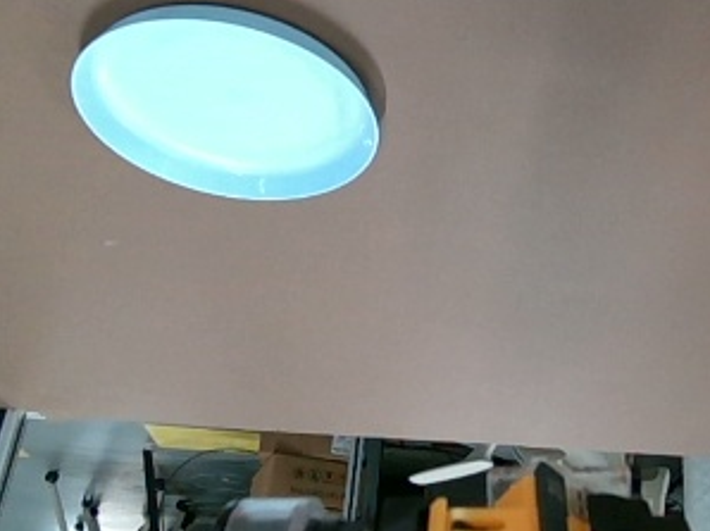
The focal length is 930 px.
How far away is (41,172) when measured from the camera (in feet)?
2.33

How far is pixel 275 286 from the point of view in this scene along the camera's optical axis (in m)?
0.84

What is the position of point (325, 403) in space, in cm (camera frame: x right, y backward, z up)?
(-3.1, -111.0, -16.1)

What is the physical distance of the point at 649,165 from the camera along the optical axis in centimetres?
60.3

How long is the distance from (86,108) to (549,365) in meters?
0.54

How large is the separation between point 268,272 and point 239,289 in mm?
48

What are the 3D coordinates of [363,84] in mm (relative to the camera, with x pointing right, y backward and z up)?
(6, -566, 111)

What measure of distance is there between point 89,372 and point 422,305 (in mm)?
444

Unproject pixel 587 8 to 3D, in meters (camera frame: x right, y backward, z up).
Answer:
(0.125, -0.482, 0.140)

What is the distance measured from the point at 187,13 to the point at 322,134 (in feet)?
0.42

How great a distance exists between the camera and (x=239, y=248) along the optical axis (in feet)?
2.56

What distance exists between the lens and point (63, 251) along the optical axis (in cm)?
82.2

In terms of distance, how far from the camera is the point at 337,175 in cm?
63.7

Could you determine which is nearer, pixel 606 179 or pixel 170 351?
pixel 606 179

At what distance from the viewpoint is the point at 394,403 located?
1.09 metres

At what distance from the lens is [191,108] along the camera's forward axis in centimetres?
61.1

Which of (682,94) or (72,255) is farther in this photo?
(72,255)

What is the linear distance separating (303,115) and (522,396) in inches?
21.40

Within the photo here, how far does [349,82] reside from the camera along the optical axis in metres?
0.54

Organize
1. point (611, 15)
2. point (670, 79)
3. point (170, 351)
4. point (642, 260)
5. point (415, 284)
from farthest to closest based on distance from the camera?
1. point (170, 351)
2. point (415, 284)
3. point (642, 260)
4. point (670, 79)
5. point (611, 15)

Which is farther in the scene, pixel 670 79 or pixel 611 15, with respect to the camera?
pixel 670 79

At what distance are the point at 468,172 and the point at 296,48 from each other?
0.553 feet

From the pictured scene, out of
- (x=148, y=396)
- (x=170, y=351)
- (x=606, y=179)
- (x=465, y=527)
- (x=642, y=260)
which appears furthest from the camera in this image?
(x=148, y=396)
